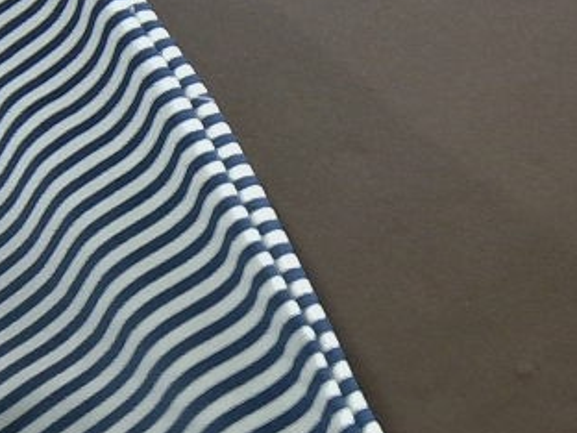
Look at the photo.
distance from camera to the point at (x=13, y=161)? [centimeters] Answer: roughly 22.4 centimeters
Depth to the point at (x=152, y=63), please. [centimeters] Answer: roughly 20.9 centimeters
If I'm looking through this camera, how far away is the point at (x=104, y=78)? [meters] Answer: roughly 0.215 meters
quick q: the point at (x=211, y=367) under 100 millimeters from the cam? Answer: no
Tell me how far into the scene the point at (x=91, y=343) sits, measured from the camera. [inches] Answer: roughly 8.2 inches
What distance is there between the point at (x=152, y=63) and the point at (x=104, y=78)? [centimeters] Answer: roughly 1.5 centimeters
